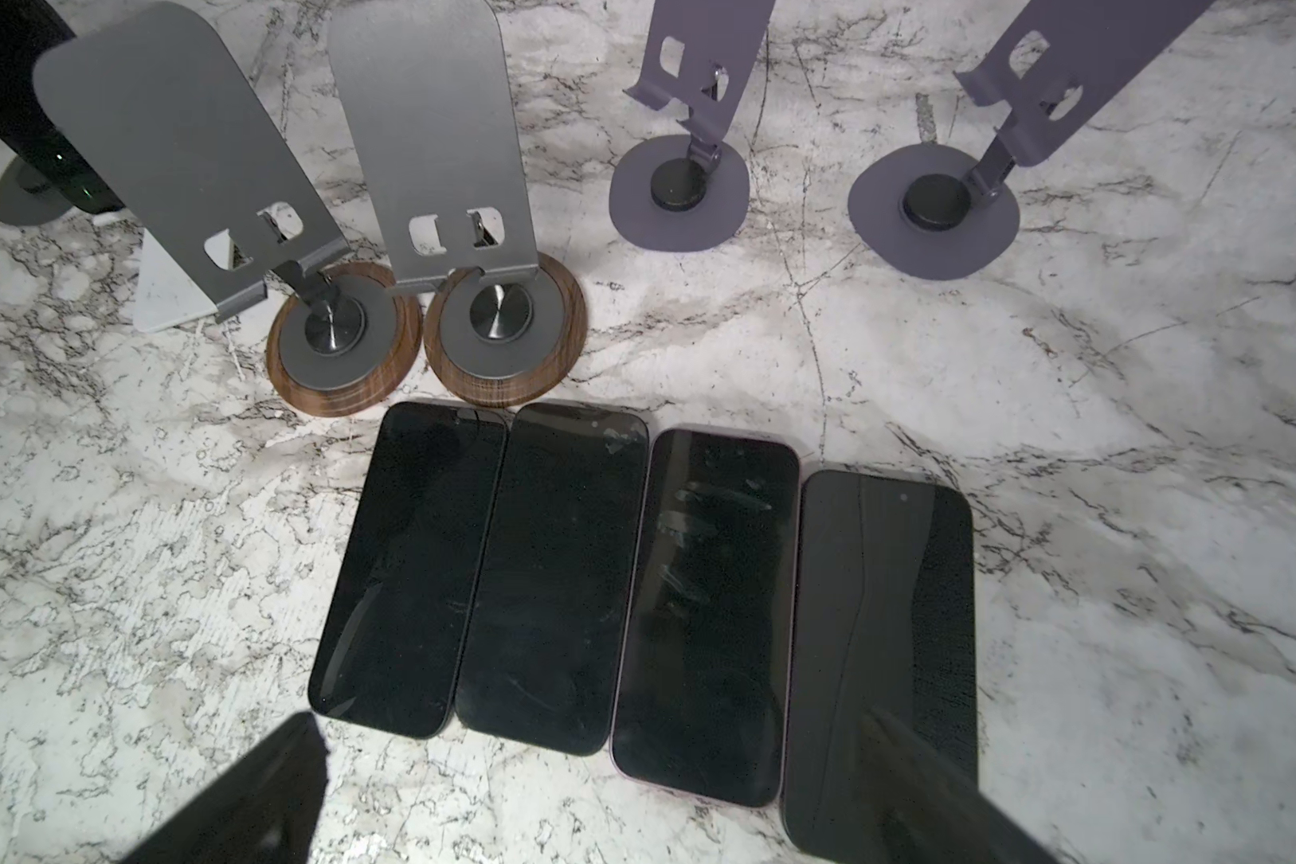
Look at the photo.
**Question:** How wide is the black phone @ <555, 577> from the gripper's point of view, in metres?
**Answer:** 0.071 metres

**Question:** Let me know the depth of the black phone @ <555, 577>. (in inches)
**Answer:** 9.8 inches

